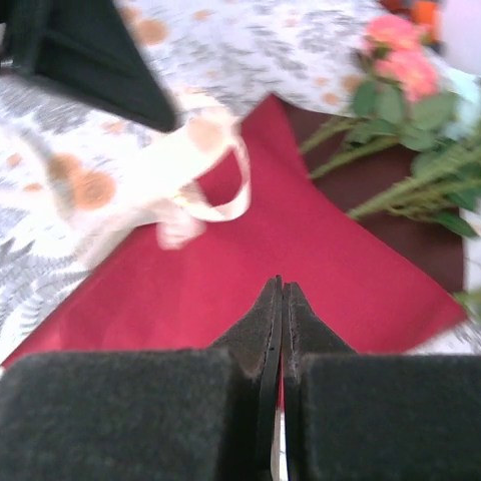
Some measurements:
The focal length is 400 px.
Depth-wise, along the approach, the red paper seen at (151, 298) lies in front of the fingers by 0.096 m.
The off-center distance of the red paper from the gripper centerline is 0.116 m to the left.
